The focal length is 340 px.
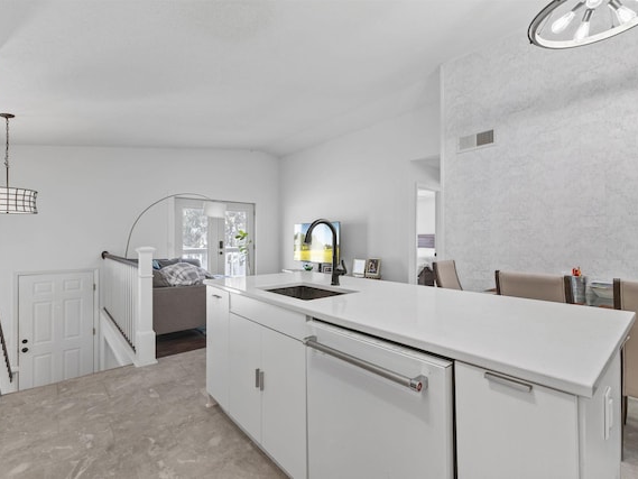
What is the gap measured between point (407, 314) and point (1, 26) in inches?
108

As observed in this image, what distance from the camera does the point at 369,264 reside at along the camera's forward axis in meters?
4.90

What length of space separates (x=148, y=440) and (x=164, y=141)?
170 inches

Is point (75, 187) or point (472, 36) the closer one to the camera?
point (472, 36)

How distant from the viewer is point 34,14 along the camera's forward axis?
189 centimetres

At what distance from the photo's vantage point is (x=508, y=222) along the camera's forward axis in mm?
3235

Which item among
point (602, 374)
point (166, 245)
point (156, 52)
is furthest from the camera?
point (166, 245)

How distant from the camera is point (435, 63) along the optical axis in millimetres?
3481

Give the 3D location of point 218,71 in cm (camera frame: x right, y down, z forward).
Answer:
(-87, -145, 291)

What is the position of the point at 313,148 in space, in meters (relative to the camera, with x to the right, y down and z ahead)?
(-0.10, -1.63, 6.10)

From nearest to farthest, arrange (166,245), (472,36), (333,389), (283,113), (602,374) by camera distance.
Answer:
(602,374) → (333,389) → (472,36) → (283,113) → (166,245)

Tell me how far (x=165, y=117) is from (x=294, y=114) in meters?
1.57

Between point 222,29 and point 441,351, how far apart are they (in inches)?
97.2

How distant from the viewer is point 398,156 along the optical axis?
4.70m

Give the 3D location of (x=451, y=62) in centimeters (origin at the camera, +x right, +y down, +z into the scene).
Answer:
(136, -182, 351)

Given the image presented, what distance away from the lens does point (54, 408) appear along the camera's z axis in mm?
2266

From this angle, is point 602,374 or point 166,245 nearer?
point 602,374

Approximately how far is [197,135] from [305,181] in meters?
2.07

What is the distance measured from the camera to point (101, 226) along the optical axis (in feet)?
16.5

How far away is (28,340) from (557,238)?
20.4 ft

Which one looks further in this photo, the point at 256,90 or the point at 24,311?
the point at 24,311

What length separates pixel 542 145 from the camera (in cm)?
302

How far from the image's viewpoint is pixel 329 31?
2596 mm
